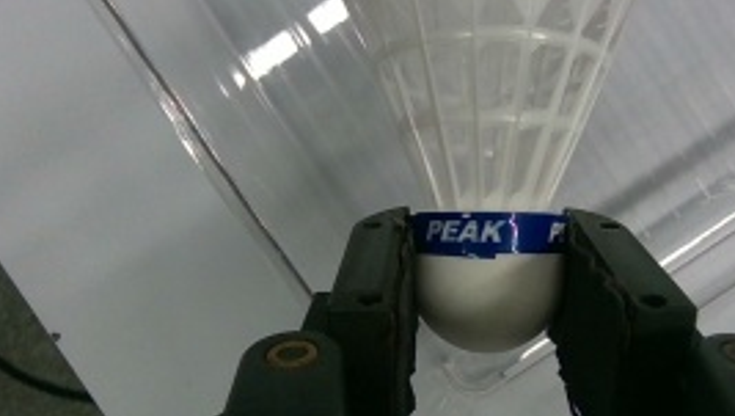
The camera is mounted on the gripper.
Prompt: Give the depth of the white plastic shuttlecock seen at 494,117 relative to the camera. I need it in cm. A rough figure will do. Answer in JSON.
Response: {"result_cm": 9}

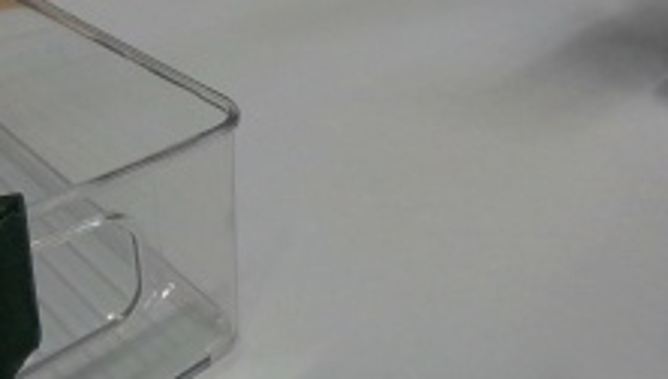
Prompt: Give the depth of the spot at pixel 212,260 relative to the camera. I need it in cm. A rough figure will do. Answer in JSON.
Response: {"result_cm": 17}

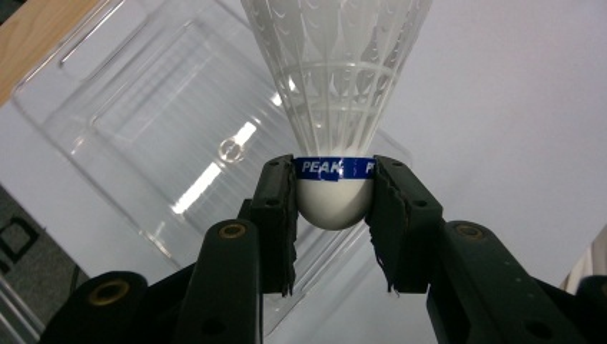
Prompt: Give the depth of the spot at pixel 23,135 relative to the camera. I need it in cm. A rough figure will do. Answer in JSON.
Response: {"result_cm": 30}

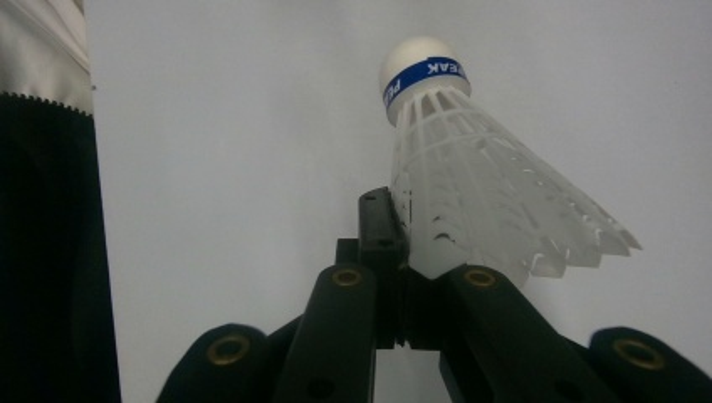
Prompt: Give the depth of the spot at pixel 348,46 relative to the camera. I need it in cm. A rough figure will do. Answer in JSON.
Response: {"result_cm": 20}

